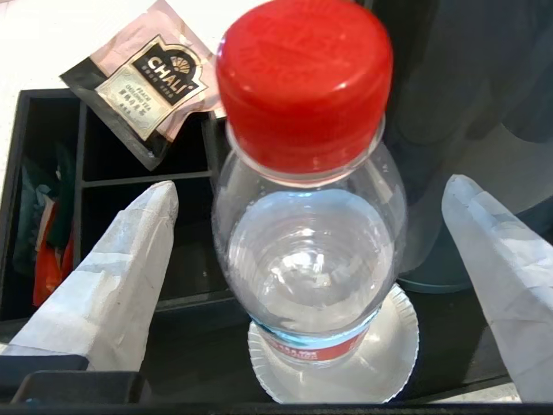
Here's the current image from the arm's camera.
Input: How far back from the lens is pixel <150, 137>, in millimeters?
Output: 259 mm.
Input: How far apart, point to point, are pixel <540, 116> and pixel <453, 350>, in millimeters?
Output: 174 mm.
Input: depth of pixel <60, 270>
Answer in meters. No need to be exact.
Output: 0.21 m.
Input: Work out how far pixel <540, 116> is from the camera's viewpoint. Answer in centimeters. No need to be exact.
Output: 11 cm.
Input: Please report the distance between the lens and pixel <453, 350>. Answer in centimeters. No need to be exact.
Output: 23 cm.
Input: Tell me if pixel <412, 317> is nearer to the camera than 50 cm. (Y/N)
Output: Y.
